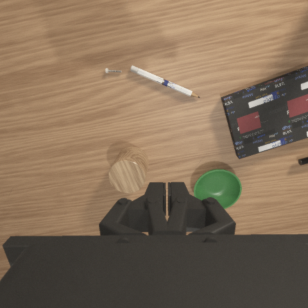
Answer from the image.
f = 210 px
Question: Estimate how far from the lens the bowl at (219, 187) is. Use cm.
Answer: 40.5 centimetres

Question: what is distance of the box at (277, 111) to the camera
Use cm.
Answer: 32.8 centimetres

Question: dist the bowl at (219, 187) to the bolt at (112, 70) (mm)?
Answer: 280 millimetres

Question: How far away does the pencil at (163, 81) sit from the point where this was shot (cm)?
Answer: 33.5 centimetres

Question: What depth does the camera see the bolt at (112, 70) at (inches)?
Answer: 13.3 inches

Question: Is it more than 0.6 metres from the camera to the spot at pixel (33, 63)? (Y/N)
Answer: N

